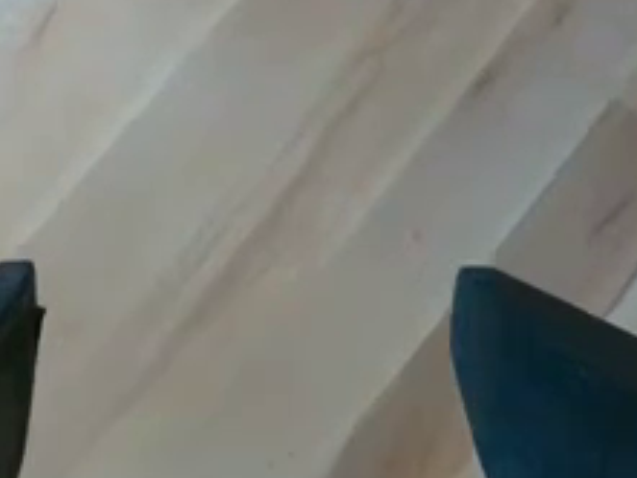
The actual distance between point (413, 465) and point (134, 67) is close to 17.6 centimeters.
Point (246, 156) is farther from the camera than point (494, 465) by 24.6 centimeters.
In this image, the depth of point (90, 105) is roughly 34.9 centimeters.
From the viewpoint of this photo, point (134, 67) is 35.3 centimeters away.
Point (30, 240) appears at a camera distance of 33.8 centimeters.
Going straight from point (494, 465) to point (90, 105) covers 27.8 centimeters.
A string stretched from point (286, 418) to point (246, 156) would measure 9.5 centimeters.
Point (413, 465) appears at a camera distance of 33.4 centimeters.
